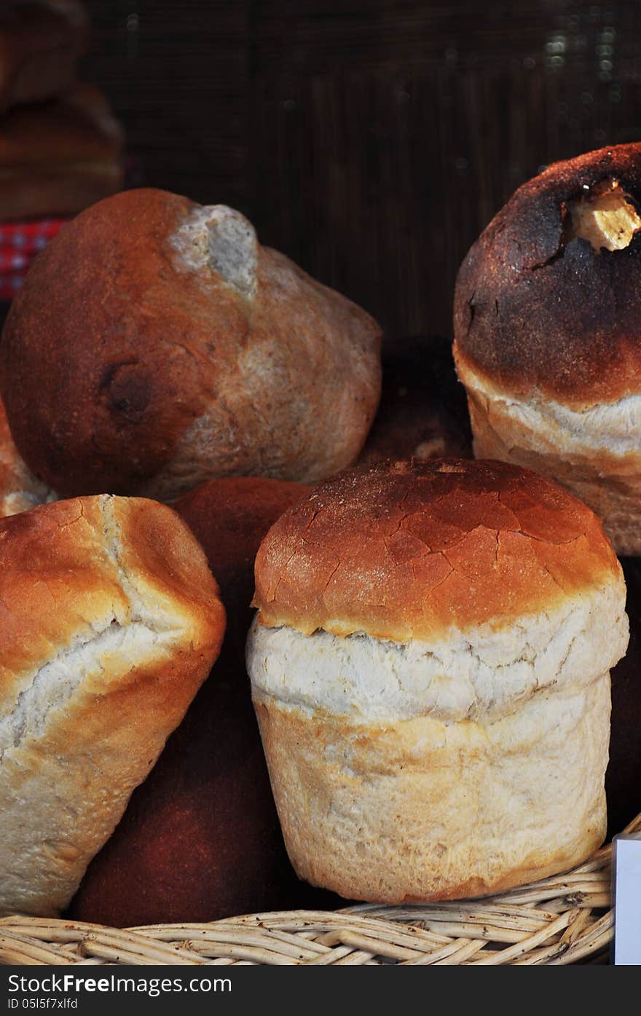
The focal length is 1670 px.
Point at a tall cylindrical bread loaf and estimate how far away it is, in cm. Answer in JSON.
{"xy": [435, 676], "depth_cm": 63.2}
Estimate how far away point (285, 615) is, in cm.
66.9
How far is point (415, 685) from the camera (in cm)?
63.3
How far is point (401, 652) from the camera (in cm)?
63.4
